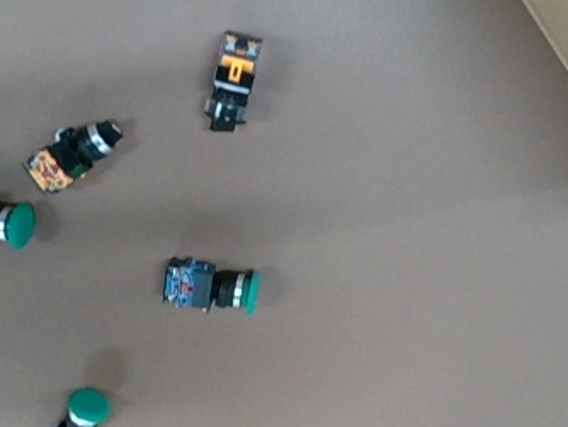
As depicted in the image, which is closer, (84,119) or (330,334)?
(84,119)

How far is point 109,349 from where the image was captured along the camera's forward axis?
1.975 ft

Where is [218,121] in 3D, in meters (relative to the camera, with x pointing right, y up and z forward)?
(-0.051, 0.072, 0.516)

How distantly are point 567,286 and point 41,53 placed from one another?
1.604 feet

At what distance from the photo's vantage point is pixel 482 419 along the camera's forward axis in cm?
62.7

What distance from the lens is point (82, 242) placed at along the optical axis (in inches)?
22.46

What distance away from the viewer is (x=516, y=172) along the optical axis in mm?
552

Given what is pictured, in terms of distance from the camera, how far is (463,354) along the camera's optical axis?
605 millimetres

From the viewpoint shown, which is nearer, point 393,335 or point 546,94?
point 546,94

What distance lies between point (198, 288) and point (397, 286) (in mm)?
175

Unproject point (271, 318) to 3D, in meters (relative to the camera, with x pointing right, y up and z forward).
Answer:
(-0.011, -0.095, 0.593)

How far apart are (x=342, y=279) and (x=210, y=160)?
0.513 feet

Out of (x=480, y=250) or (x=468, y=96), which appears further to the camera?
(x=480, y=250)

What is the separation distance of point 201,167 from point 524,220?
281 mm

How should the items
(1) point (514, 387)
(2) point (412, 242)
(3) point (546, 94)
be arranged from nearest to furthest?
1. (3) point (546, 94)
2. (2) point (412, 242)
3. (1) point (514, 387)

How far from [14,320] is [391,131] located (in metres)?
0.373

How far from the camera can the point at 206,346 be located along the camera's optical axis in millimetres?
601

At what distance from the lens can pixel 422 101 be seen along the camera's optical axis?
1.752 ft

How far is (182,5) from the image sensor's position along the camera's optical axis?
51.2cm

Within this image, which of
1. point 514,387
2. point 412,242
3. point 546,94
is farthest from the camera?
point 514,387

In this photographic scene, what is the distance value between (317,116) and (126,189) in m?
0.171

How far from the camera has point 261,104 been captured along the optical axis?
1.755 feet

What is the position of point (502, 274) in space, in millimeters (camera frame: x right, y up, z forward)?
(194, -54, 581)
